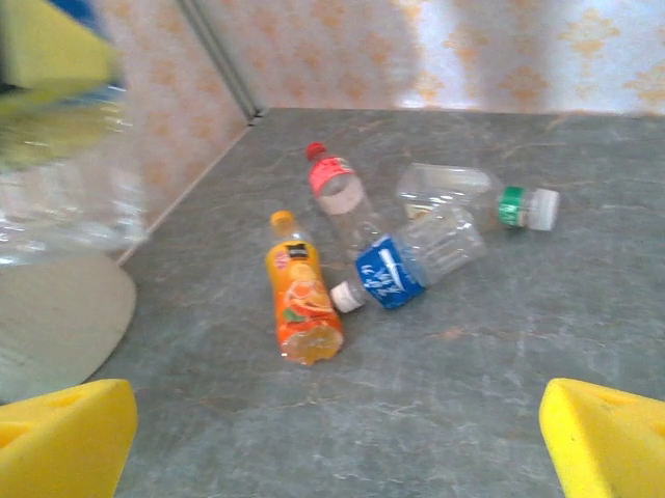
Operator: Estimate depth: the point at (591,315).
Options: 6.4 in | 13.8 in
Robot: 13.8 in
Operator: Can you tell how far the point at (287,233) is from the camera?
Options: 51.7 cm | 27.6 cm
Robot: 51.7 cm
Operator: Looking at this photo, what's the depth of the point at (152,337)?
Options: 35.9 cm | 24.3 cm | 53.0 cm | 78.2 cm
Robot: 53.0 cm
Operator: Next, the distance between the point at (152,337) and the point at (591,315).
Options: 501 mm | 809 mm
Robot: 501 mm
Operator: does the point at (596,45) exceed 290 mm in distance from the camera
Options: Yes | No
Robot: Yes
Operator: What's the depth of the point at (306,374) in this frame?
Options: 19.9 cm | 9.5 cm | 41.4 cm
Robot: 41.4 cm
